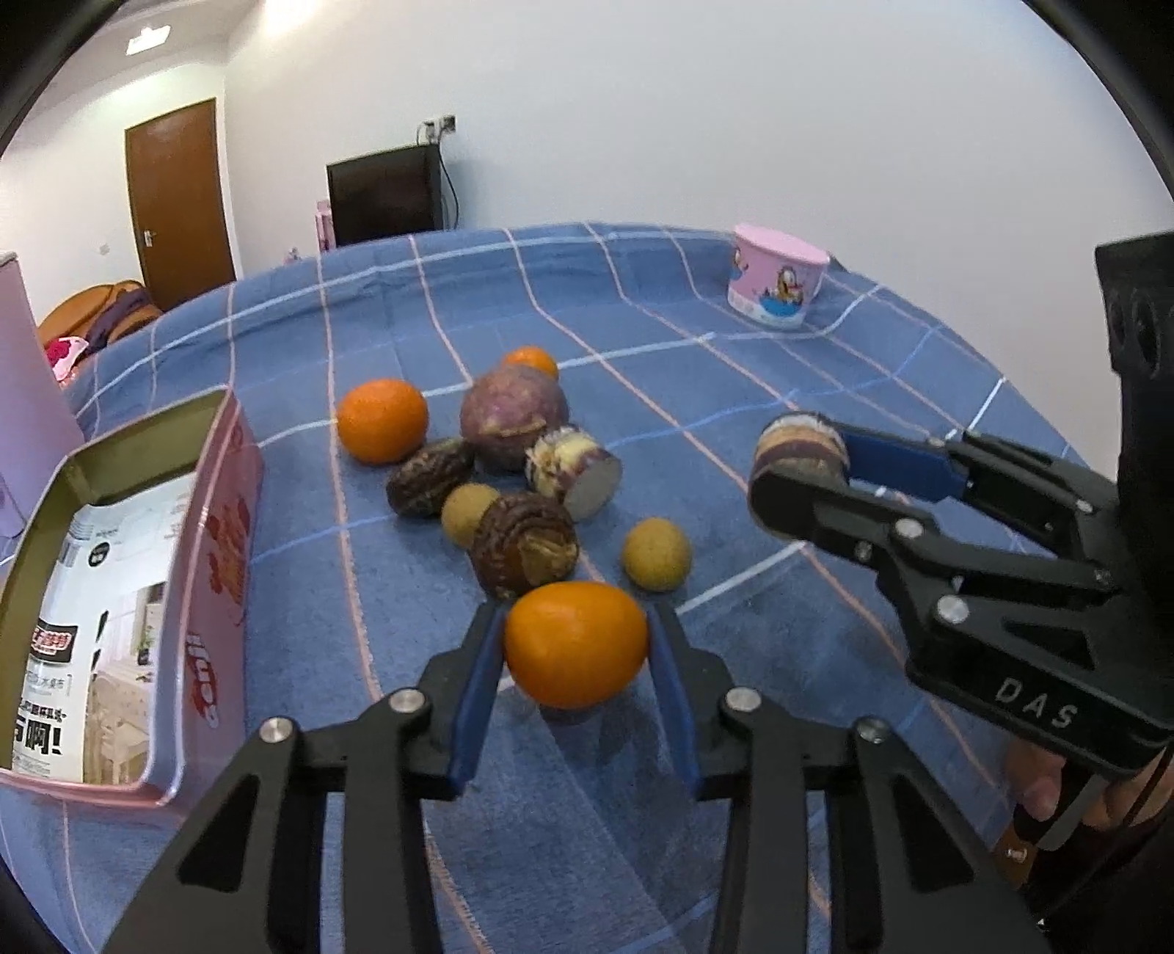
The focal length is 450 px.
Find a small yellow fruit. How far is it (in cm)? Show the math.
Position in the image: (658, 551)
Opposite edges: (625, 539), (689, 571)
Span in the image = √((689 - 625)² + (571 - 539)²) = 72 px
True span ≈ 2.5 cm
Depth = focal length · true span / span in the image = 450 · 2.5 / 72 = 15.6 cm
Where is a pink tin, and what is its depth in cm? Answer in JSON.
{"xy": [776, 276], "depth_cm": 35.0}
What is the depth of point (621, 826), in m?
0.100
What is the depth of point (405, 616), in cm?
14.7
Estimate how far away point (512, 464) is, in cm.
18.8
